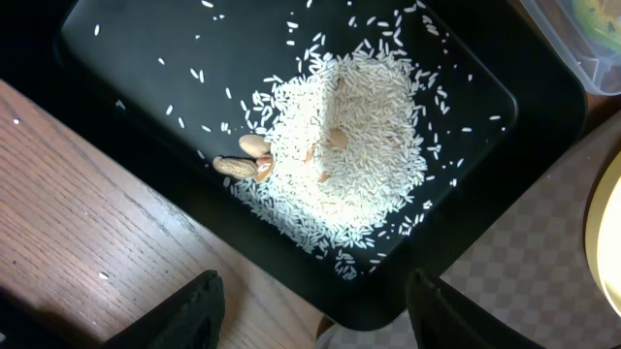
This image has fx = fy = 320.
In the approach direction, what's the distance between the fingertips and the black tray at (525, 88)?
12.3 centimeters ahead.
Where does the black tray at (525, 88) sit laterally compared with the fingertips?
That's 12.9 centimeters to the right.
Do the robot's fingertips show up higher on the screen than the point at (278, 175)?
No.
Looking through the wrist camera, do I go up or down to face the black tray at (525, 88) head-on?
Move the hand up.
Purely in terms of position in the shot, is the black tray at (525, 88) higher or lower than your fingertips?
In the shot, the black tray at (525, 88) appears higher than the fingertips.
